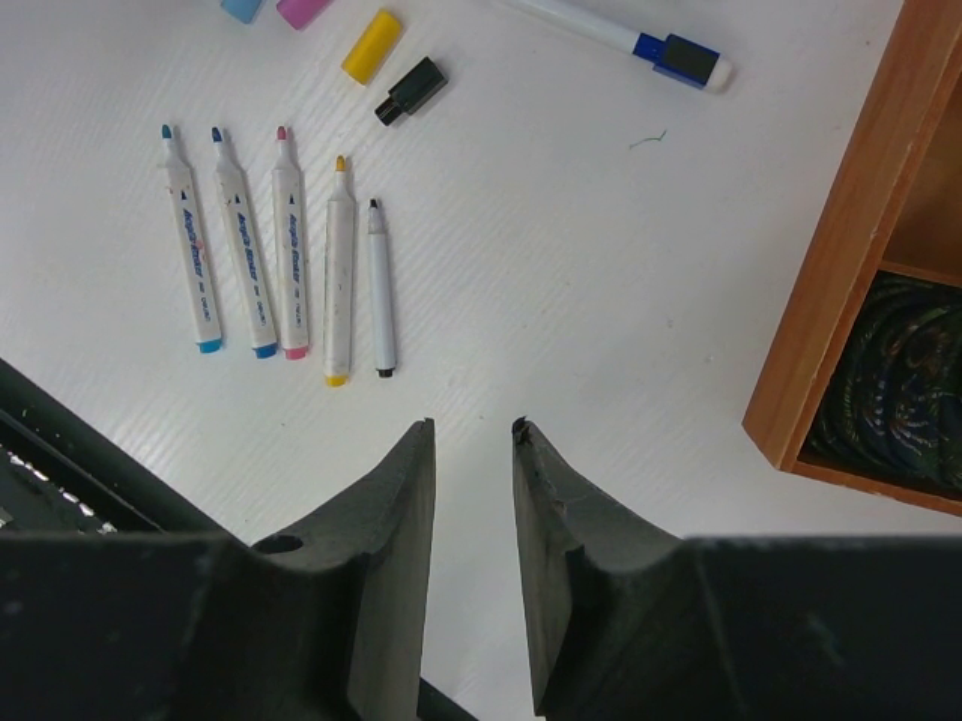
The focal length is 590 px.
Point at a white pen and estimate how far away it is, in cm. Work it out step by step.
Position in the image: (235, 206)
Opposite edges: (218, 130), (268, 356)
Size in the image = √((268 - 218)² + (356 - 130)²) = 231 px
True size ≈ 11.0 cm
Depth = focal length × true size / size in the image = 590 × 11.0 / 231 = 28.1 cm
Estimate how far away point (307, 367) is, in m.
0.306
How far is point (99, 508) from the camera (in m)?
0.348
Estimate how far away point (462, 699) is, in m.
0.356
